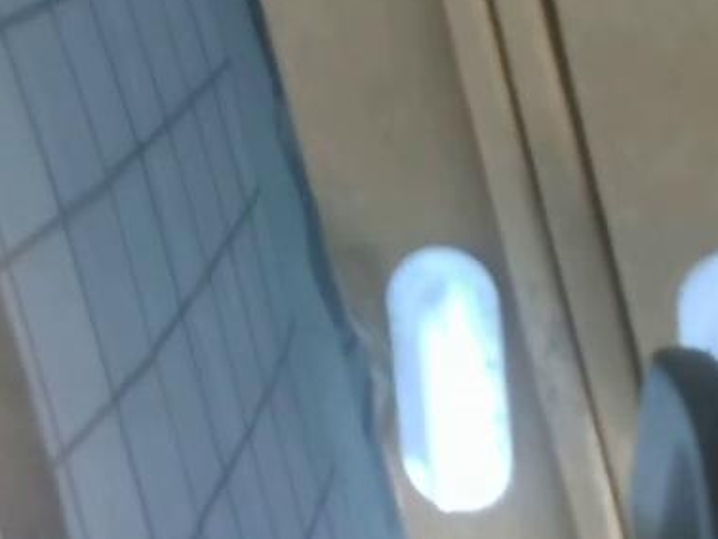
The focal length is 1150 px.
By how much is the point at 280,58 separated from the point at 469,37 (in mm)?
29

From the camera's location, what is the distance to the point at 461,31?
0.514ft

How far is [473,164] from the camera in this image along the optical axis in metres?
0.16

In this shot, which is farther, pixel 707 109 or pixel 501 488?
pixel 501 488

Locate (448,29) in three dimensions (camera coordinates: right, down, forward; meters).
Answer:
(0.012, -0.033, 0.159)

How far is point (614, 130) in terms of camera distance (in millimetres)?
153

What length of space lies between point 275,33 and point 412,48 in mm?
21

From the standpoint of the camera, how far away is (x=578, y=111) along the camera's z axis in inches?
6.15

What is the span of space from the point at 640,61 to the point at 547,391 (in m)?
0.05

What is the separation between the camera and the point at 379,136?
166mm

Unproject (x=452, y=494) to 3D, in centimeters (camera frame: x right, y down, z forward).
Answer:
(1.3, 3.2, 17.0)

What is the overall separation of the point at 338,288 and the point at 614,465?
4.7 centimetres

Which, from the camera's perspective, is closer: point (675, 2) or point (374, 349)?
point (675, 2)

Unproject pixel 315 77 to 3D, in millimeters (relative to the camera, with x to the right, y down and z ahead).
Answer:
(-6, -28, 168)

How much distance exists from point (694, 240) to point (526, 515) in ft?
0.16

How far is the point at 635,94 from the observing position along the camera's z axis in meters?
0.15

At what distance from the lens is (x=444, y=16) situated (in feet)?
0.52

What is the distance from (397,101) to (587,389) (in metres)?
0.05

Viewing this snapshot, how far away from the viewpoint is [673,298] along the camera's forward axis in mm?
156

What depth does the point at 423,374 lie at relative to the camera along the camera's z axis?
16.7 cm
